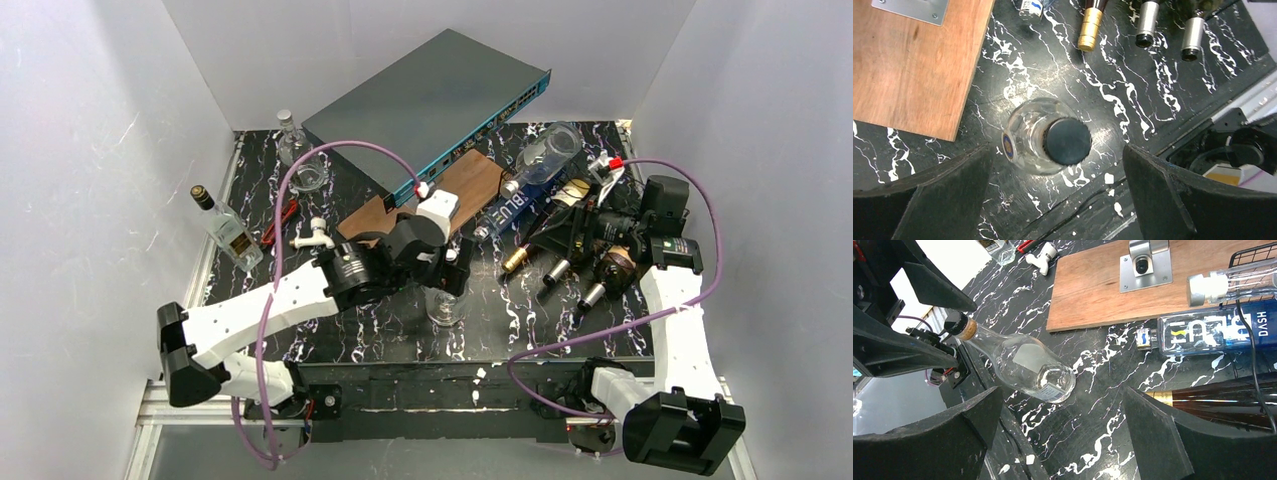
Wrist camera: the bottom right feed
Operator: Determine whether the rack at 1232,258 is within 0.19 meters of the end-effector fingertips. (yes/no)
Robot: No
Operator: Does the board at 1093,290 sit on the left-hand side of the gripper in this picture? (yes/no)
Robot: No
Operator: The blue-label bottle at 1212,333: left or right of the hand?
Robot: Right
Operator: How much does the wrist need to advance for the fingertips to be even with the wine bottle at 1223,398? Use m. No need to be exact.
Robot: 0.05 meters
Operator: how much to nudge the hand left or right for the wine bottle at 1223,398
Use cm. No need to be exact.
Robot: Right by 20 centimeters
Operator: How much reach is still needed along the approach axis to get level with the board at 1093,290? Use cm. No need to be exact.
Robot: 35 centimeters
